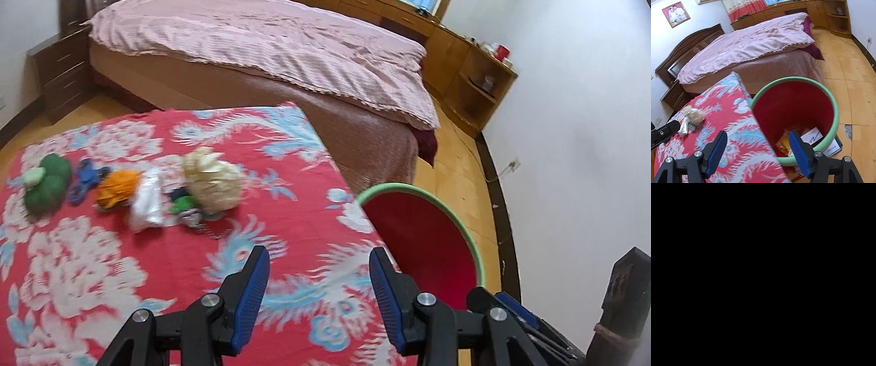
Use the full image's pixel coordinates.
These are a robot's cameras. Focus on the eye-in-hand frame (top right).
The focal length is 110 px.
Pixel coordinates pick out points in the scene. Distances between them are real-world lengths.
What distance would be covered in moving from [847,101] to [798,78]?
73.0 cm

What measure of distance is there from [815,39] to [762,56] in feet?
5.422

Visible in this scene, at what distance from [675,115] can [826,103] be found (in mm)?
673

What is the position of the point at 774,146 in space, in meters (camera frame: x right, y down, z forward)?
(0.047, 0.219, 0.404)

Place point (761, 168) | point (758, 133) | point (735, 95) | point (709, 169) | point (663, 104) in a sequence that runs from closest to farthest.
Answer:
point (709, 169) < point (761, 168) < point (758, 133) < point (735, 95) < point (663, 104)

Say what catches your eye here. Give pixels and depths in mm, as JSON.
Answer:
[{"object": "pink cover", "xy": [749, 45], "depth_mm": 816}, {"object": "white card", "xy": [812, 135], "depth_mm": 349}]

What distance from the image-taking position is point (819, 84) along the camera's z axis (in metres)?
0.267

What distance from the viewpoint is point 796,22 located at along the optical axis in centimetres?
98.6

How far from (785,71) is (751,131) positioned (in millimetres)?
544

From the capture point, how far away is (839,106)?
720mm

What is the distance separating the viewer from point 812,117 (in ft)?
1.228

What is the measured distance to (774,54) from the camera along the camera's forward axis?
2.229 ft

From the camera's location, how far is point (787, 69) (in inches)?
26.63

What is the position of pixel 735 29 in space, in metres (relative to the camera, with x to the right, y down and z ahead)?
(-0.853, -2.022, 3.048)

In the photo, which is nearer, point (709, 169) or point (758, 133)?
point (709, 169)

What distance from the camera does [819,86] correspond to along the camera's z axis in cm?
26.7

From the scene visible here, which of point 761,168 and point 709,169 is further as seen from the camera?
point 761,168

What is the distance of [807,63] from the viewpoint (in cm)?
62.6
